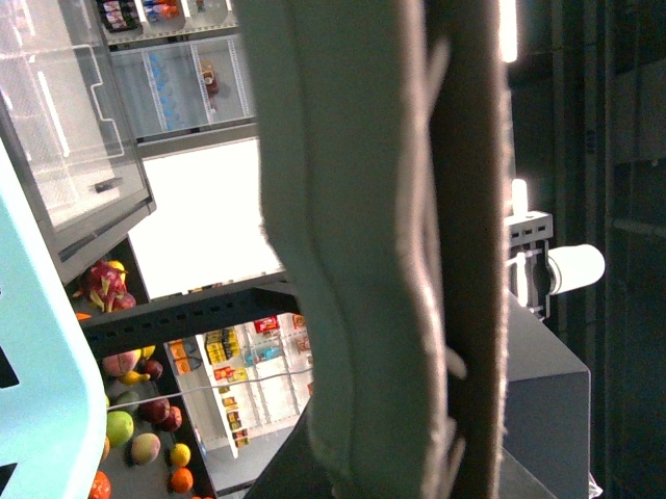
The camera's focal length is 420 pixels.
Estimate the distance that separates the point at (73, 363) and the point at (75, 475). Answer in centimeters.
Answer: My estimate is 5 centimeters.
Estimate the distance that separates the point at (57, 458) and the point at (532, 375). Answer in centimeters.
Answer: My estimate is 25 centimeters.
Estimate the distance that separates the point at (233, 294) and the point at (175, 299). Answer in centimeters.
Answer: My estimate is 9 centimeters.
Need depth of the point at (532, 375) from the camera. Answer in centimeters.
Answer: 24 centimeters or so.
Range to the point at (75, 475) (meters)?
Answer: It's 0.19 meters away.
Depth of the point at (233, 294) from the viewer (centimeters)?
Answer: Depth: 61 centimeters.
